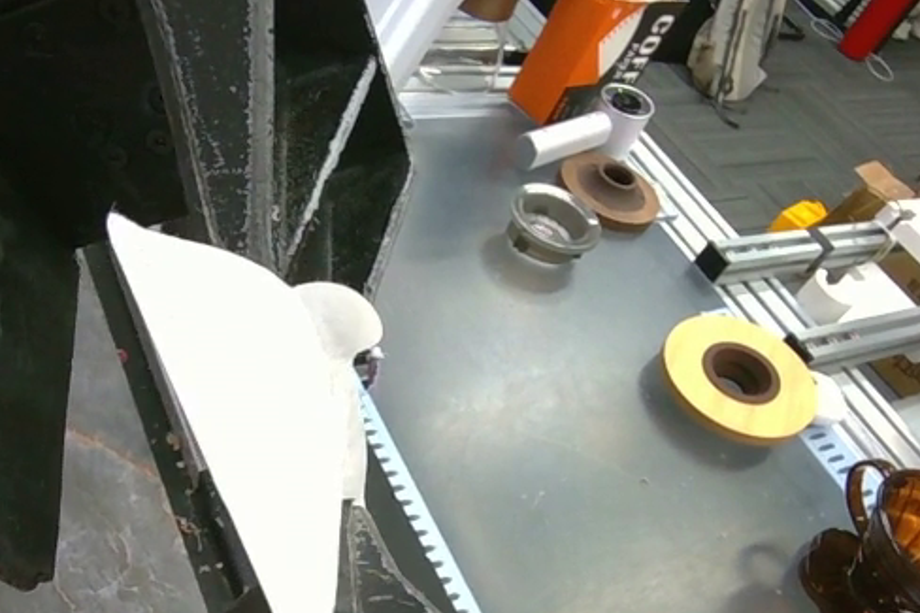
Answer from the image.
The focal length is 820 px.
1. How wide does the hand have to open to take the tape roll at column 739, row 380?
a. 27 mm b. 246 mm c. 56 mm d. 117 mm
d
